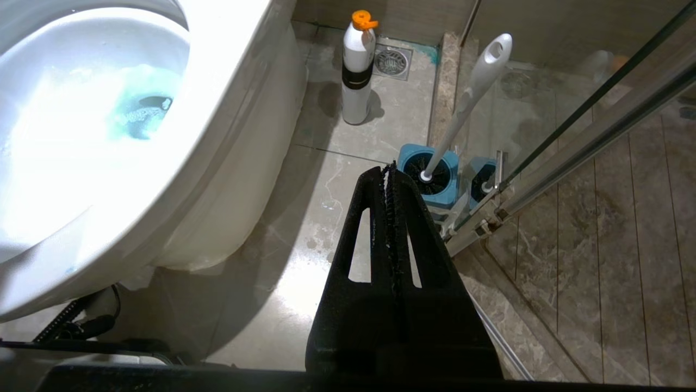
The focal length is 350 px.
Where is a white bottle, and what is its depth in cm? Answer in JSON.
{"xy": [359, 38], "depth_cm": 59.5}
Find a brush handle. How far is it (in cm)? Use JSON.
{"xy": [489, 67], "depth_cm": 34.2}
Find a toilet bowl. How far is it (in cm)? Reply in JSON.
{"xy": [153, 85], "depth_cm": 53.6}
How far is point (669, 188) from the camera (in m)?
0.766
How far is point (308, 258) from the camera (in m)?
0.688
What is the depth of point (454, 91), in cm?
79.3
